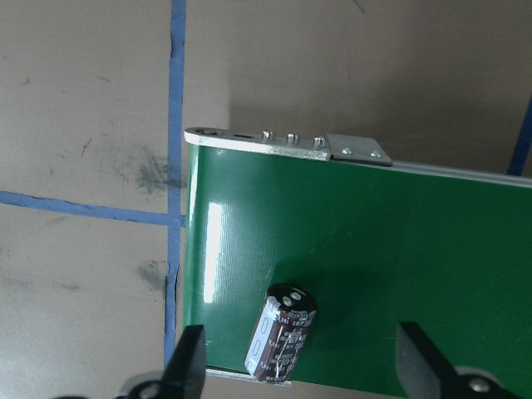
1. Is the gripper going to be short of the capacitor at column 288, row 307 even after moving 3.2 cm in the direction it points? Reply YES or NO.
YES.
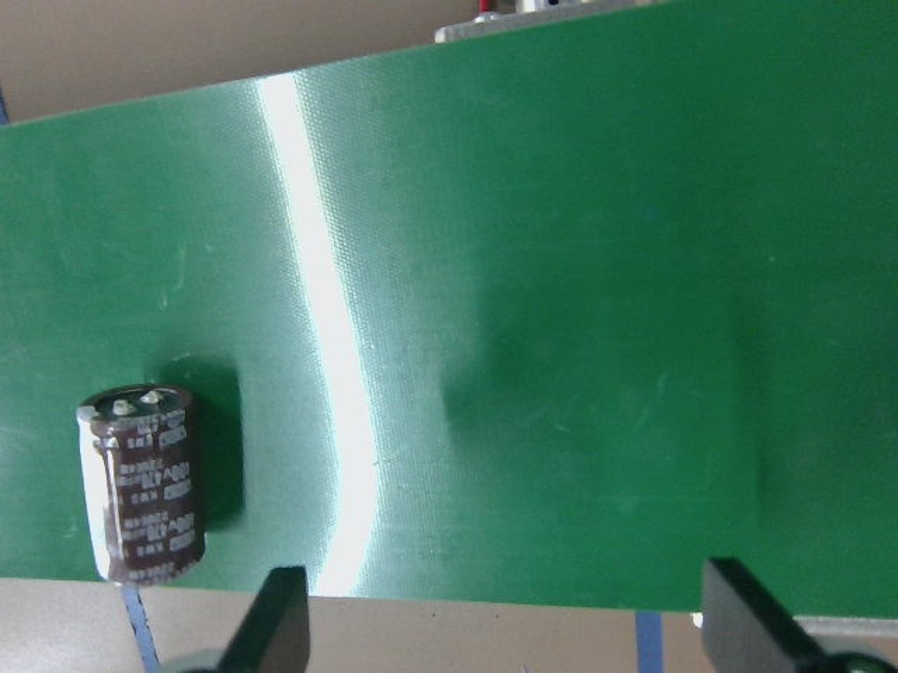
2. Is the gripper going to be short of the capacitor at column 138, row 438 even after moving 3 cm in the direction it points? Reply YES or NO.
NO.
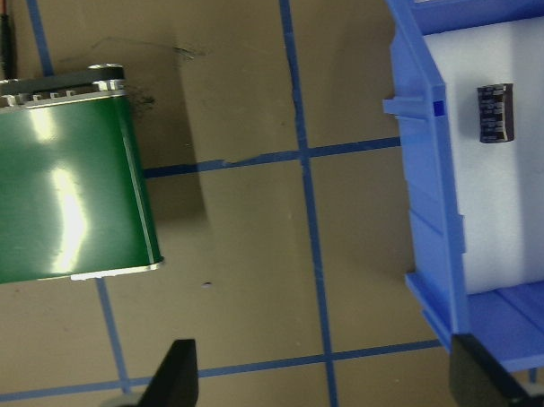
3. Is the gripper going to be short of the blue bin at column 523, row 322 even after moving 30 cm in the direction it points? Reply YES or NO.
NO.
